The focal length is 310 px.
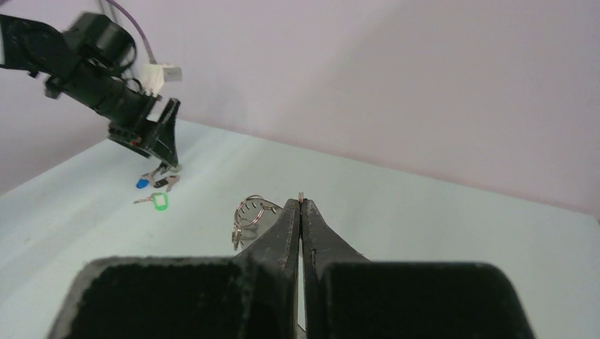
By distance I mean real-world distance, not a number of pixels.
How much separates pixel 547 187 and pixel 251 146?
0.64m

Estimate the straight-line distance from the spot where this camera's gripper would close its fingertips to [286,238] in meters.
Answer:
0.06

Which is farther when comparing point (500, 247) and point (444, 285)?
point (500, 247)

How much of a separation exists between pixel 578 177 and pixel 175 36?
2.989ft

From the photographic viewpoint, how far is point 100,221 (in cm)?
55.4

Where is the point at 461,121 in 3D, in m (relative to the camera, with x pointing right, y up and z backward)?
(0.309, 0.096, -0.587)

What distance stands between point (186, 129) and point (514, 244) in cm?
78.9

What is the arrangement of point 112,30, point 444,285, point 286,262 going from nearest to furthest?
point 444,285 < point 286,262 < point 112,30

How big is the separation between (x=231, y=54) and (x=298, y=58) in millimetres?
170

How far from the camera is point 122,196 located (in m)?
0.61

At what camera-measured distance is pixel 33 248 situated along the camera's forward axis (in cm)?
50.3

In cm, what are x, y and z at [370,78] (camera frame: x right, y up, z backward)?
(13.7, 18.7, -61.1)

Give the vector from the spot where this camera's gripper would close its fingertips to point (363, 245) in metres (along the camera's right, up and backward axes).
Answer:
(0.104, -0.110, -0.369)

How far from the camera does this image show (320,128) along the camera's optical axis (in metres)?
0.72

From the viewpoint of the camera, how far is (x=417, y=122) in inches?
24.51

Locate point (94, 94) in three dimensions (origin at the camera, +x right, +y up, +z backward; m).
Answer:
(-0.299, 0.109, -0.432)

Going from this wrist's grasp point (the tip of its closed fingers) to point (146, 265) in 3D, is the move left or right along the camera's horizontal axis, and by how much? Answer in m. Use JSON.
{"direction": "left", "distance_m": 0.017}

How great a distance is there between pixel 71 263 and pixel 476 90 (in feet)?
2.46

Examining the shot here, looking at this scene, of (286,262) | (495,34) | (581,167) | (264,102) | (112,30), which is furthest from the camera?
(264,102)

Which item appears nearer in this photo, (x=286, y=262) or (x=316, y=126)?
(x=286, y=262)

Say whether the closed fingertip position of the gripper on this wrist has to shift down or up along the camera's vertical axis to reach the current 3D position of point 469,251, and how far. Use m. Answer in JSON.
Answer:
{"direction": "down", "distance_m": 0.119}

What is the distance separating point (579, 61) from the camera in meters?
0.47

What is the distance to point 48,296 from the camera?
0.43m

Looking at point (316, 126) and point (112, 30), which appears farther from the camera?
point (316, 126)

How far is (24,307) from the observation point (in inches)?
16.64

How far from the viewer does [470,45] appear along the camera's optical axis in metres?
0.52

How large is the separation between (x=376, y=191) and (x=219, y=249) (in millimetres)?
330
